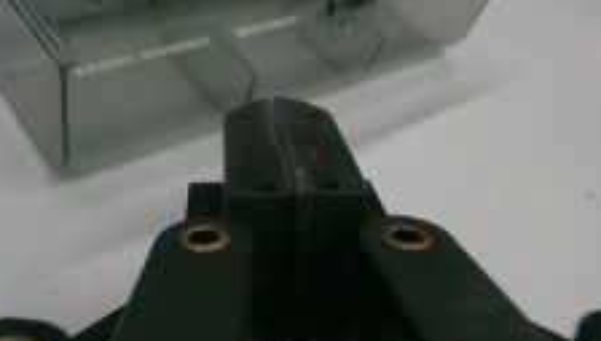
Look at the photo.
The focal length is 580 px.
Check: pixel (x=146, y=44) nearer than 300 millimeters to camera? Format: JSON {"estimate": true}
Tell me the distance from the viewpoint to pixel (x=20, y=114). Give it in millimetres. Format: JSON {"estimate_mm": 169}
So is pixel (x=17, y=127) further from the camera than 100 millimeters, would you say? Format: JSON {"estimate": true}
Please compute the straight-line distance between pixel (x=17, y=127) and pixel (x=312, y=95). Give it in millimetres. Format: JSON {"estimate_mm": 105}
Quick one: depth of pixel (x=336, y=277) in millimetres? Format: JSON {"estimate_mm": 87}
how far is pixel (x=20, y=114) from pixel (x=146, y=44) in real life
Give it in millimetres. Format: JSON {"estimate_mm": 56}
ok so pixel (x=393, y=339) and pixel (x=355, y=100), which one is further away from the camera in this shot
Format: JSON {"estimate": "pixel (x=355, y=100)"}
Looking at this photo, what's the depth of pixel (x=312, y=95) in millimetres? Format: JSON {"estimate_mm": 221}
